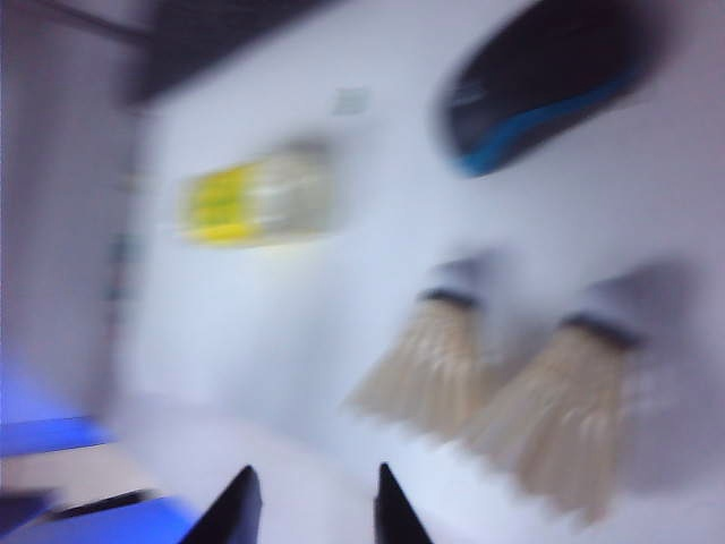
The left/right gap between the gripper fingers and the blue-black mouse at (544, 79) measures 0.08 m right.
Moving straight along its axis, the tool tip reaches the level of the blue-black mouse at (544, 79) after 0.16 m.
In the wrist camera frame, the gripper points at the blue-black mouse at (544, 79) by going up.
